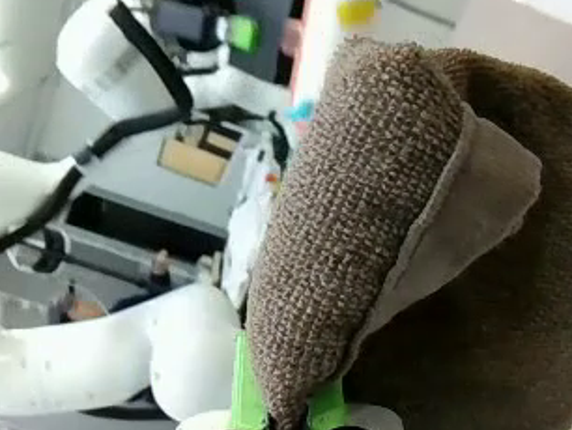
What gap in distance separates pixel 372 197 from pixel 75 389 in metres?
0.702

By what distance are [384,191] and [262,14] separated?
1.502 ft

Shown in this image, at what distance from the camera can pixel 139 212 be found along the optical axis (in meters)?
5.462

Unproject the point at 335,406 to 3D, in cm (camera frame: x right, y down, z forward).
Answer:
(0.9, 3.6, 12.6)

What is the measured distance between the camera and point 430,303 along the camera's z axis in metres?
0.151

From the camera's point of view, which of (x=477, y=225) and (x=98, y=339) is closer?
(x=477, y=225)

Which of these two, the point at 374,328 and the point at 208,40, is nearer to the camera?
the point at 374,328

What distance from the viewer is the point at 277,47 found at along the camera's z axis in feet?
1.771

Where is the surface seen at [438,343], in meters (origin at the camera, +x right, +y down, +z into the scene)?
(0.035, 0.029, 0.152)

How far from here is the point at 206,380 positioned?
713 mm

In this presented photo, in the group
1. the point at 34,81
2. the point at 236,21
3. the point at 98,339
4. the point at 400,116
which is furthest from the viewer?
the point at 34,81

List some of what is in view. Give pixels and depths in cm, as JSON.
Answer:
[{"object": "cloth", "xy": [449, 247], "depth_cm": 13.0}]

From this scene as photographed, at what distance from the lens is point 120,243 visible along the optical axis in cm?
549.1

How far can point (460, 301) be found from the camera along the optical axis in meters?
0.150

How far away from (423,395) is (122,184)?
5364 mm

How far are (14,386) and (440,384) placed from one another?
69.7 cm

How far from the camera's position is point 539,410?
0.498ft

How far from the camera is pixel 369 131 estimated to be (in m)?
0.122
